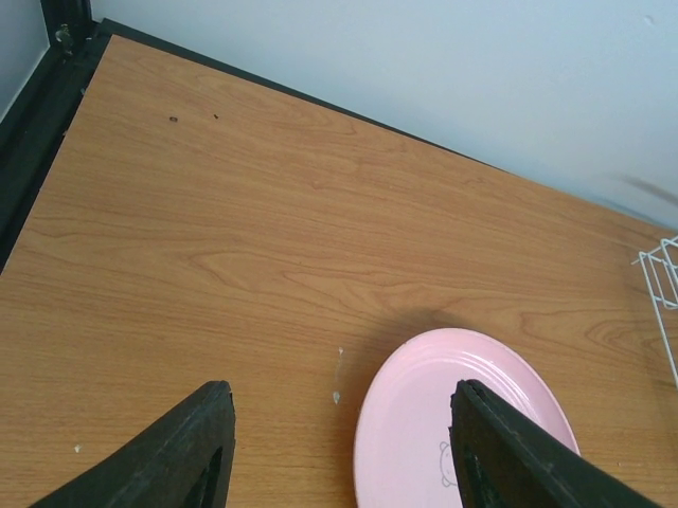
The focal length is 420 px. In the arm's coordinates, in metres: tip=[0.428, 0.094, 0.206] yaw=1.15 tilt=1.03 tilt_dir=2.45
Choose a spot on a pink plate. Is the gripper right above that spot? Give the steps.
Pink plate: pixel (404, 468)
Going straight down, the gripper lands at: (213, 464)
Offset right in the image ≈ 0.131 m
Offset up in the image ≈ 0.002 m
Image right, in the arm's axes = (cos(yaw), sin(yaw)) = (cos(1.15), sin(1.15)) = (0.408, 0.913)
Image up, in the arm's axes = (-sin(yaw), cos(yaw)) = (-0.913, 0.408)
Move = offset right × image right + offset up × image up = 0.131 × (0.408, 0.913) + 0.002 × (-0.913, 0.408) = (0.052, 0.120) m
Target = tip + move = (0.428, 0.094) + (0.052, 0.120) = (0.480, 0.214) m
Length of the move = √(0.052² + 0.120²) = 0.131 m
Lined up (within 0.02 m)? 0.131 ≥ 0.02, so no
